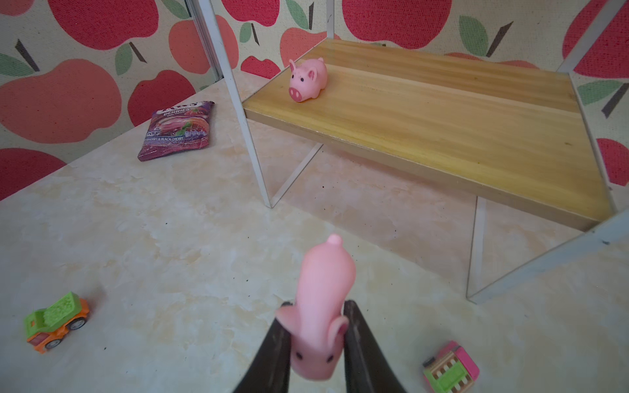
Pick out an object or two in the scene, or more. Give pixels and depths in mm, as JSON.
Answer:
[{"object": "held pig", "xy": [323, 289], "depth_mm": 84}, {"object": "pink car", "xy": [449, 371], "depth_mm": 189}]

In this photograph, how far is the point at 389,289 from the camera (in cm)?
26.3

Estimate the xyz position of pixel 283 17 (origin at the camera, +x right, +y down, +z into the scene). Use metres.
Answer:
(-0.078, -0.358, 0.496)

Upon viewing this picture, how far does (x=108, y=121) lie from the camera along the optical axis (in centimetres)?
51.2

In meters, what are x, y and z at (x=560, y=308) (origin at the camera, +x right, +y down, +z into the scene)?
(0.267, 0.126, 0.242)

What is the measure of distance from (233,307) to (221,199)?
16.2cm

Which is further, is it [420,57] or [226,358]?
[420,57]

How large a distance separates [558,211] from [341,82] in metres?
0.205

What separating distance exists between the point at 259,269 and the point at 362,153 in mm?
197

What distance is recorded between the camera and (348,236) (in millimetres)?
308

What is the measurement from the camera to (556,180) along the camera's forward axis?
5.80 inches

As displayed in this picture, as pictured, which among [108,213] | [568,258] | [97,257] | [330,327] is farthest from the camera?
[108,213]

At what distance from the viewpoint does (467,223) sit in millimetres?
312

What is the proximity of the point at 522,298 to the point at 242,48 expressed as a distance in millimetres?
746

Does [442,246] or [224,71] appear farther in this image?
[442,246]

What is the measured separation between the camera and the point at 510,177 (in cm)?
15.1

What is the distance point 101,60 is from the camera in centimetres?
46.6

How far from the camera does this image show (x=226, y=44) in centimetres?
63.6
